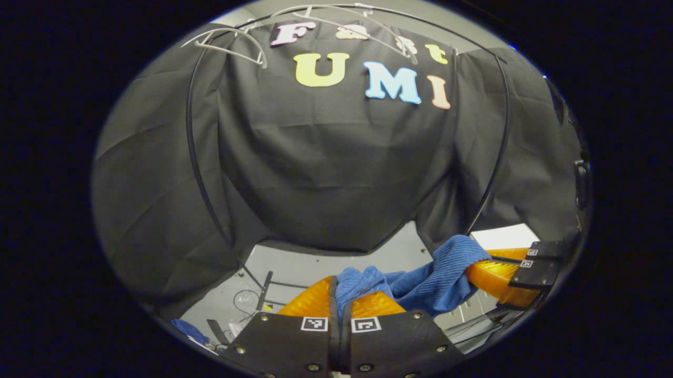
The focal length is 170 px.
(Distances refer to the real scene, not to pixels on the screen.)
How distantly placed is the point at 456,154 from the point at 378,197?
0.693 m

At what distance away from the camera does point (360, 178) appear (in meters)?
0.920

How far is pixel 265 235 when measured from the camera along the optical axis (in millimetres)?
1068

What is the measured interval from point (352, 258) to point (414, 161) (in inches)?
32.16

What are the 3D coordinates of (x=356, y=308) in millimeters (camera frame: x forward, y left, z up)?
(80, -12, -83)

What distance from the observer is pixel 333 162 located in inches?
34.36

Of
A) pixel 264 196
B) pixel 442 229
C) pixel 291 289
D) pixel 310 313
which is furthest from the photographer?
pixel 442 229

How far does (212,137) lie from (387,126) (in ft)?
3.263

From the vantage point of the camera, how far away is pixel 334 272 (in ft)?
2.986

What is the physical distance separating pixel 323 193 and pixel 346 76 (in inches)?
30.56

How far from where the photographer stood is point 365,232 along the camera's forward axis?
41.58 inches

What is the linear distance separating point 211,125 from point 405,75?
3.902ft

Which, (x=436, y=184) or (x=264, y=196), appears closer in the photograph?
(x=264, y=196)

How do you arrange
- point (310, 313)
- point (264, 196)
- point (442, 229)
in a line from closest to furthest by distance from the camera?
point (310, 313)
point (264, 196)
point (442, 229)

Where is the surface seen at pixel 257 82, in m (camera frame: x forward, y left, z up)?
(0.688, 0.454, 0.713)

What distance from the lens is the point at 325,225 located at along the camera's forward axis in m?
1.006

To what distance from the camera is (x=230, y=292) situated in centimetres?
61.2

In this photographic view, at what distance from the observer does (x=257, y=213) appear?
3.289 feet

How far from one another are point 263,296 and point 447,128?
5.466 feet

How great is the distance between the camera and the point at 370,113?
2.660ft

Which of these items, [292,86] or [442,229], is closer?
[292,86]

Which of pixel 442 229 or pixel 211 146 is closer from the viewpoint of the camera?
pixel 211 146

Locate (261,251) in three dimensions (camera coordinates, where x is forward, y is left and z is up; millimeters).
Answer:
(975, 503, -458)
